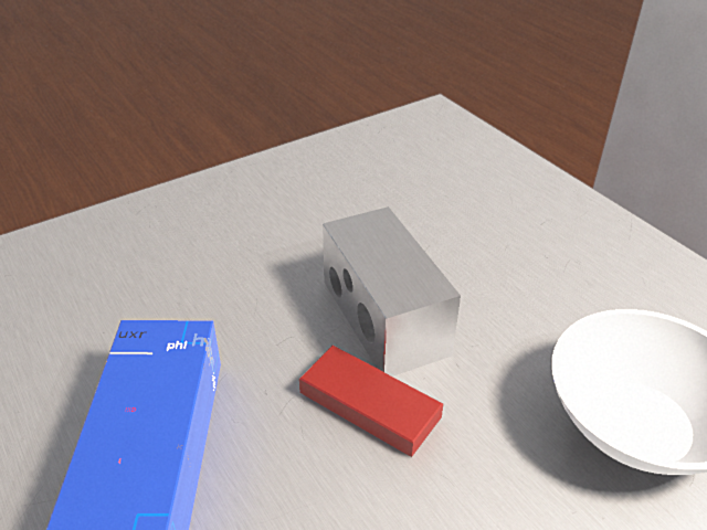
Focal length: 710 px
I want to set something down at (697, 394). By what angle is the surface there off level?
around 51 degrees

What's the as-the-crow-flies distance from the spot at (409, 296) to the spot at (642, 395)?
around 141 mm

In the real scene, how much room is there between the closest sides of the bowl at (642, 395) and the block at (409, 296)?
around 55 mm

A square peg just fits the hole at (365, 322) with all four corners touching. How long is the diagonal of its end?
around 24 mm

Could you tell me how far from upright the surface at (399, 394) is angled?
around 90 degrees

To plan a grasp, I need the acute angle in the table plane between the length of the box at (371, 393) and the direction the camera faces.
around 55 degrees

